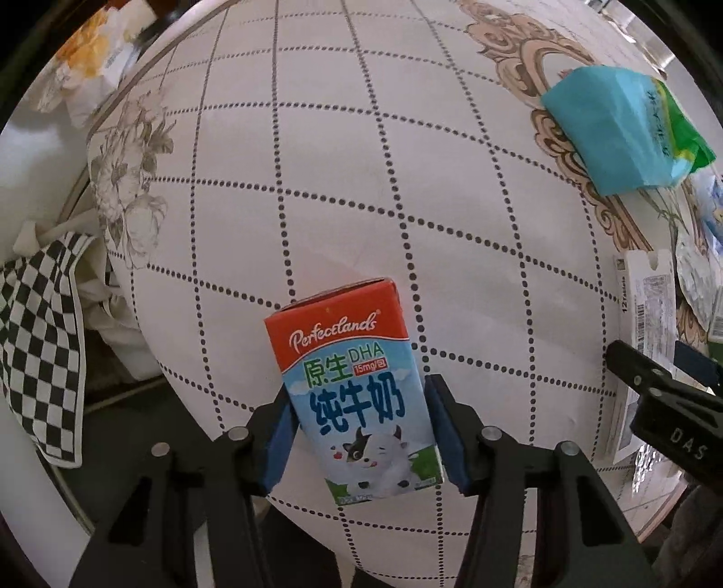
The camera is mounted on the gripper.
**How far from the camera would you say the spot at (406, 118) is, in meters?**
Roughly 0.145m from the viewpoint.

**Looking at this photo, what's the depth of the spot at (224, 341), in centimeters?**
The camera is 15.0cm from the spot at (224, 341).

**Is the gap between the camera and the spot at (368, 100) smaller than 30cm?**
yes

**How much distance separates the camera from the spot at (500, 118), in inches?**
About 5.7in from the camera.

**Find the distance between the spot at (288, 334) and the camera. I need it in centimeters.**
Roughly 10.0cm.

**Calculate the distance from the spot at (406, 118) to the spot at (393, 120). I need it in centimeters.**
roughly 0.9cm

